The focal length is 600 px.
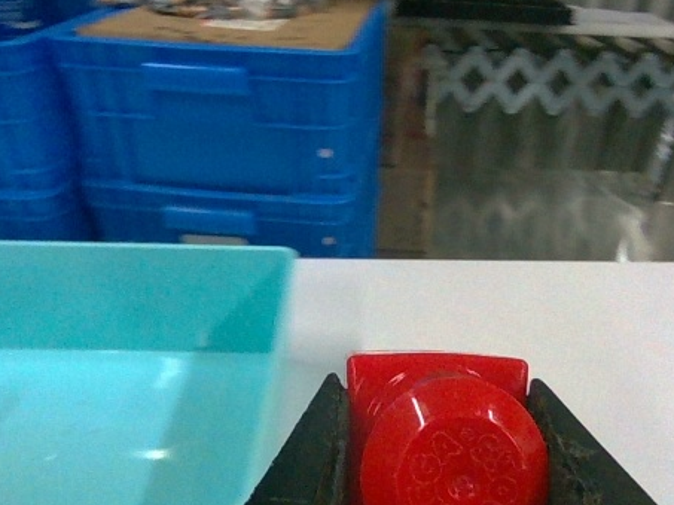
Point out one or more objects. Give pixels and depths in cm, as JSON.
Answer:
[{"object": "small glossy red plastic brick", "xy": [450, 468], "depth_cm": 7.8}]

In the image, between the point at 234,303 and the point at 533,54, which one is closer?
the point at 234,303

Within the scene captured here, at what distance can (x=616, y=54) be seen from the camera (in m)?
1.49

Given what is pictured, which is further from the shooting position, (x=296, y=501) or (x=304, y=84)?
(x=304, y=84)

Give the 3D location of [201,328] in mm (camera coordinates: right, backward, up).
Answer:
(-109, -489, -62)

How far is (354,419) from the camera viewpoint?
0.09m

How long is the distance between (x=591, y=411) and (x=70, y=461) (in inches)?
15.10

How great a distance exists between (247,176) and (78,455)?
342 millimetres

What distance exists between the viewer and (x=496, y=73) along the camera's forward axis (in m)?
1.48

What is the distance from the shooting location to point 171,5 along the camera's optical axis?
78.0cm

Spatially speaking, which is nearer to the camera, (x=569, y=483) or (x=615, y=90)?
(x=569, y=483)

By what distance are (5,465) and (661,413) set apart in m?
0.48

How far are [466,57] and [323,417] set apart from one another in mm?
1511

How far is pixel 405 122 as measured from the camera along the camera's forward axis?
1134 mm

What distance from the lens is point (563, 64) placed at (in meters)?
1.48

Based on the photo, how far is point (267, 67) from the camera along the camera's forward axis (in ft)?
1.97

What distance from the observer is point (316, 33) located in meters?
0.72

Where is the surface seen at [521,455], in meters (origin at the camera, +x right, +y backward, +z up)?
(0.024, -0.078, -0.027)
